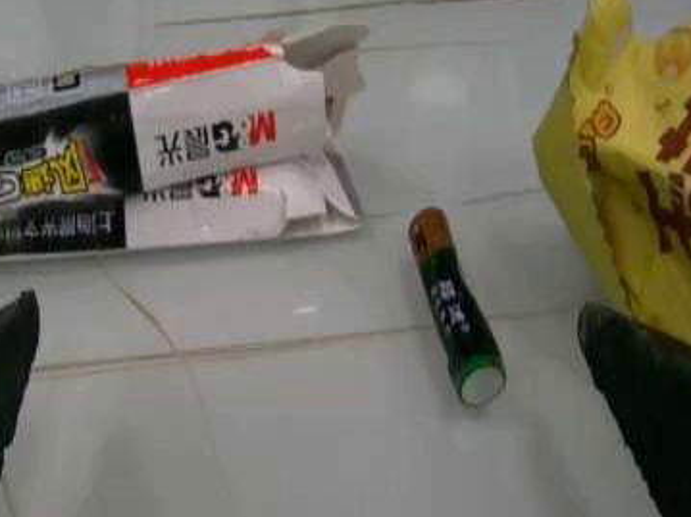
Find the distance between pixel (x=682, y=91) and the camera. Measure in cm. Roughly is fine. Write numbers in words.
fourteen centimetres
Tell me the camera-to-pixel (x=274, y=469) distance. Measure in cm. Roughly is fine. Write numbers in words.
twelve centimetres
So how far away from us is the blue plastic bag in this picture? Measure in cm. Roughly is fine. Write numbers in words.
can't see any blue plastic bag
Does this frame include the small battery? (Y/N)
Y
